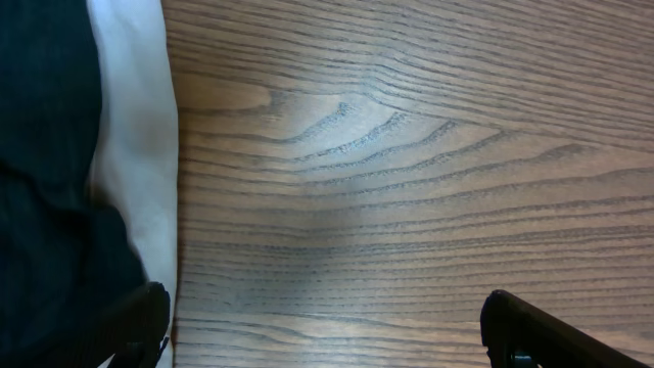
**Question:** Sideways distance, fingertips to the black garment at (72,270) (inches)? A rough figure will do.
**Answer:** 4 inches left to line up with the black garment at (72,270).

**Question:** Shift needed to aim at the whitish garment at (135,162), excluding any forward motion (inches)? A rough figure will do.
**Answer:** Needs 3 inches left and 1 inch up to point at the whitish garment at (135,162).

